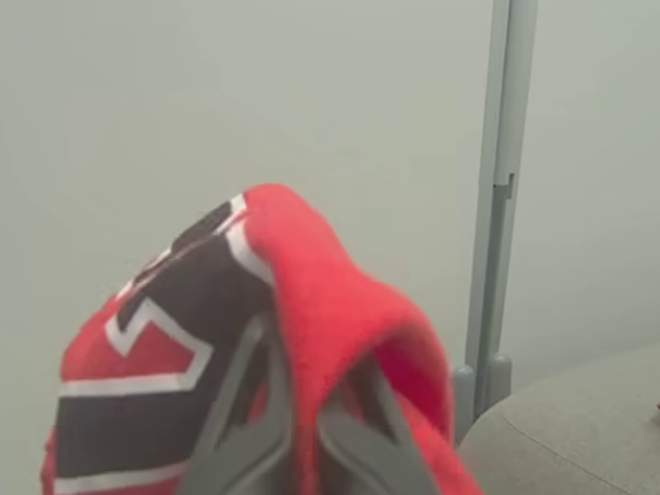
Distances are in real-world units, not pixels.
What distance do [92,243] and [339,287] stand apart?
24.78 inches

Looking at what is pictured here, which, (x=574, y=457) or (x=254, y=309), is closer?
(x=254, y=309)

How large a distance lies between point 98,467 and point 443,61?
0.799 meters

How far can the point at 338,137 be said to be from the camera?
2.634 feet

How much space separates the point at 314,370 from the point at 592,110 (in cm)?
99.0

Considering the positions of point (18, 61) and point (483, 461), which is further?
point (483, 461)

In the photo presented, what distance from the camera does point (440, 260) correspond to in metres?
0.942

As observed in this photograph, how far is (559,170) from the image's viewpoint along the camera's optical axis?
3.261 ft

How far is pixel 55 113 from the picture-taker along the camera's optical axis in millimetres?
632

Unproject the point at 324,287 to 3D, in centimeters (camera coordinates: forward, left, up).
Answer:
(9.6, 0.1, -0.5)

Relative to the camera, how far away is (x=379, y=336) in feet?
0.301

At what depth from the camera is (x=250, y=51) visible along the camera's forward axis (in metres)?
0.717

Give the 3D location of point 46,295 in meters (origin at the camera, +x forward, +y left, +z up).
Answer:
(0.675, 0.263, -0.045)

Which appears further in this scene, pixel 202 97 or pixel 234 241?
pixel 202 97

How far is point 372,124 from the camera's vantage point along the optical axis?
0.823 m

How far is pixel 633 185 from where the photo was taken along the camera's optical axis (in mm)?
1079

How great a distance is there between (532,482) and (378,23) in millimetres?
485

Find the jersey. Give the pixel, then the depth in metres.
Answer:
[136,409], 0.111 metres
